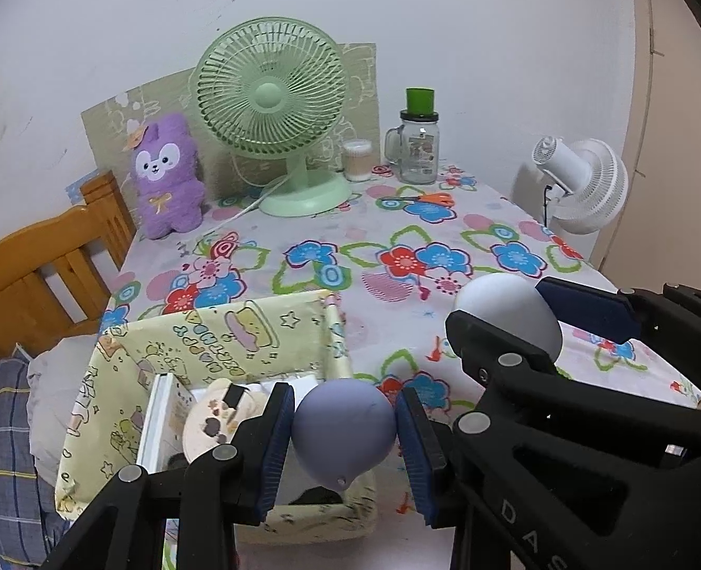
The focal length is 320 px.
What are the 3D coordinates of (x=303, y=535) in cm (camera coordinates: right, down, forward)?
(-2.3, 12.3, 12.4)

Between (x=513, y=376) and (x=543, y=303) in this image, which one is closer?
(x=513, y=376)

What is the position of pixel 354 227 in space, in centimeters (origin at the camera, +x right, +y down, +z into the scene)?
(0.7, -8.7, 48.2)

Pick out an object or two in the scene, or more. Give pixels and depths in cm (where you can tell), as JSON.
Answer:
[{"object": "white fan", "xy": [580, 184], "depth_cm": 65.8}, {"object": "yellow cartoon-print box", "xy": [213, 334], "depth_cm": 22.8}, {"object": "wooden chair", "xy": [24, 278]}, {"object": "small cup", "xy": [357, 159], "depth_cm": 59.4}, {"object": "green desk fan", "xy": [271, 100], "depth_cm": 35.5}, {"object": "purple plush", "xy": [166, 173], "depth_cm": 46.3}]

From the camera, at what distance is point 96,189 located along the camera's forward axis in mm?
456

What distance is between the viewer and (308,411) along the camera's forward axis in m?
0.109

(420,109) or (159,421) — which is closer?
(159,421)

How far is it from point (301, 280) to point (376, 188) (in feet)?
0.944

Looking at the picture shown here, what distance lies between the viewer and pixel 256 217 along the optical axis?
20.96 inches

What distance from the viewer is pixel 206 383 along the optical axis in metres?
0.255

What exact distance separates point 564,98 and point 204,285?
41.93 inches

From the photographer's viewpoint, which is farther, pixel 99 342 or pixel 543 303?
pixel 99 342

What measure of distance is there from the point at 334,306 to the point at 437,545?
187 millimetres

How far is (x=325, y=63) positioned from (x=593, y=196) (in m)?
0.704

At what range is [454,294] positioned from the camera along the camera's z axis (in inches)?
14.11

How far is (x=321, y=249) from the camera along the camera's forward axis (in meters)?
0.441

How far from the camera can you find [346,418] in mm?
106

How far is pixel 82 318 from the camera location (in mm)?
613
